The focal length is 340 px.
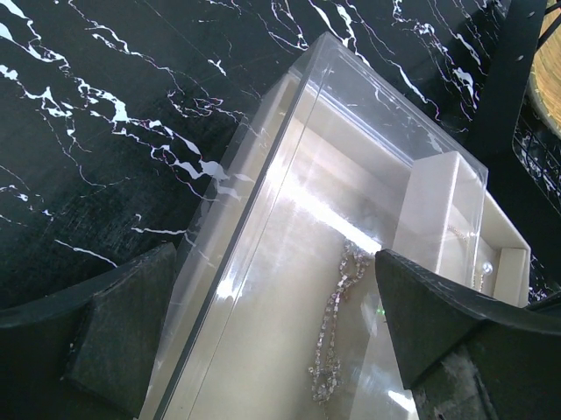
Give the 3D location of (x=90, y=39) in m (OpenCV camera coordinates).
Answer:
(-0.119, -0.108, 0.211)

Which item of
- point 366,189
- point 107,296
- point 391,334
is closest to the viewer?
point 107,296

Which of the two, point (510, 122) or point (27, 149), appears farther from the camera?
point (510, 122)

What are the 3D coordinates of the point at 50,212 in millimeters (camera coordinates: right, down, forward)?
(-126, -1, 185)

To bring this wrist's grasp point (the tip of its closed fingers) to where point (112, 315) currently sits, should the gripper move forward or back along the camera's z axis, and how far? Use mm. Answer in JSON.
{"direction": "back", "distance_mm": 57}

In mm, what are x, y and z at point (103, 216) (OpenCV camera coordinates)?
(-103, 2, 197)

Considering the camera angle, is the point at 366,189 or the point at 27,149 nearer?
the point at 27,149

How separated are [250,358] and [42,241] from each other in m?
0.13

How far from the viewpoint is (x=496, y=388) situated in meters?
0.07

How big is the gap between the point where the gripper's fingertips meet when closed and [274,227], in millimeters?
45

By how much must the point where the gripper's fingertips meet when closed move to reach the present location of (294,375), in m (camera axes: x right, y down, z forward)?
(0.009, 0.072, 0.041)

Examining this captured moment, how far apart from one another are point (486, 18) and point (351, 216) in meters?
0.46

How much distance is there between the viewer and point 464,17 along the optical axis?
0.45 m

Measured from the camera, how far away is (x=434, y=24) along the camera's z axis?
413 mm

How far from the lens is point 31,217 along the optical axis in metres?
0.18

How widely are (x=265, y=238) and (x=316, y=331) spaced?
0.06 m

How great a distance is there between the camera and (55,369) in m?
0.07

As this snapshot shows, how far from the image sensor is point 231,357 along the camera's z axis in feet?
0.56

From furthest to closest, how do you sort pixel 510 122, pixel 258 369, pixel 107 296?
pixel 510 122
pixel 258 369
pixel 107 296

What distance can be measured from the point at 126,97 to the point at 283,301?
160 mm

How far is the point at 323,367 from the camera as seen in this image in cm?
20.0

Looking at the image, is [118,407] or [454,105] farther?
[454,105]

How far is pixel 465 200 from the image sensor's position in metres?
0.22

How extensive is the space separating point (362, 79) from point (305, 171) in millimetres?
66

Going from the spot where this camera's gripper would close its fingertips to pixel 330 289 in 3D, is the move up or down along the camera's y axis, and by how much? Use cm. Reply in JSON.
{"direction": "down", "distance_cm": 2.8}

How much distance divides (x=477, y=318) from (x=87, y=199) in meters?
0.20

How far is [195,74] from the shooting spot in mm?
243
